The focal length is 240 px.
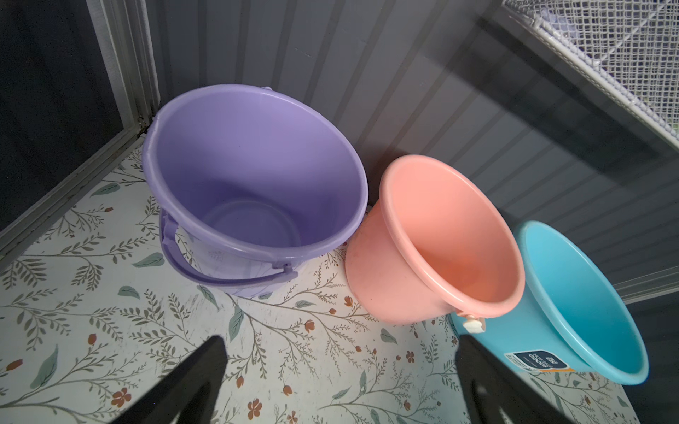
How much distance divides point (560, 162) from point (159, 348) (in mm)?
642

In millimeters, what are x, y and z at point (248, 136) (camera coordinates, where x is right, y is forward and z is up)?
(-118, 311, 92)

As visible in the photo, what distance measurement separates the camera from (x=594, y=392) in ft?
1.656

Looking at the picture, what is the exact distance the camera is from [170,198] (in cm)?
17.0

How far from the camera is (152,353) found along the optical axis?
256mm

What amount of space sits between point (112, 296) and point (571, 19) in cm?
51.3

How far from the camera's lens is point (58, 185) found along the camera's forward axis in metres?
0.346

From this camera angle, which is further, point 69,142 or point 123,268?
point 69,142

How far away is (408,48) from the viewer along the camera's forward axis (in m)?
0.325

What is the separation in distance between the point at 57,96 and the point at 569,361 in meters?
0.732

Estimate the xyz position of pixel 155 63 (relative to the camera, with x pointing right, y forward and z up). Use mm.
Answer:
(-300, 387, 227)

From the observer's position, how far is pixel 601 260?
0.588m

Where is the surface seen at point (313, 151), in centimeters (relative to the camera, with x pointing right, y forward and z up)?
(-3.4, 32.1, 7.6)

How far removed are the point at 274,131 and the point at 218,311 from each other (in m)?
0.228

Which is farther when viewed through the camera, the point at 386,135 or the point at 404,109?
the point at 386,135

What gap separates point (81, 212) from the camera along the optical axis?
0.298 metres

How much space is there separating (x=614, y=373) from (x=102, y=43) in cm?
76.3

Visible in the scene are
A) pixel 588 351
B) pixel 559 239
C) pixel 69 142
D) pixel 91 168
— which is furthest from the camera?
pixel 559 239

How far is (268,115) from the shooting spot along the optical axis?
0.980 feet

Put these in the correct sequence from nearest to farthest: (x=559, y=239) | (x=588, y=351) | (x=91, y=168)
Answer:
(x=588, y=351)
(x=91, y=168)
(x=559, y=239)

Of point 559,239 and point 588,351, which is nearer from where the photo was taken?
point 588,351

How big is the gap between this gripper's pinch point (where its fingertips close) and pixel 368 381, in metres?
0.294

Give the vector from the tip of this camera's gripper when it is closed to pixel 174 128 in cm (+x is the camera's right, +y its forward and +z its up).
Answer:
(-15.1, 12.2, 12.2)

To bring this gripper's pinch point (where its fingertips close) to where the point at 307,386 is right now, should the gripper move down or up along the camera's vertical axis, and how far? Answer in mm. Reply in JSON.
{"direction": "down", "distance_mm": 155}

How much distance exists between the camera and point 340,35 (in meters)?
0.326

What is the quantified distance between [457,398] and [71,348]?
19.36 inches

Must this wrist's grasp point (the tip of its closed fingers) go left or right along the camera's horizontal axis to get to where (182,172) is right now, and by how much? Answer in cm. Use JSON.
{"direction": "left", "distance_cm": 16.4}
